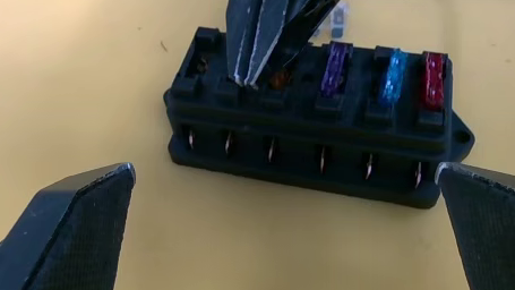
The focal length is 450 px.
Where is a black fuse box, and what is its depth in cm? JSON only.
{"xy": [346, 144], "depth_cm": 14.3}
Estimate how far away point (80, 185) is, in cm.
7.9
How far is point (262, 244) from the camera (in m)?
0.145
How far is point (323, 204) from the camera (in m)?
0.153
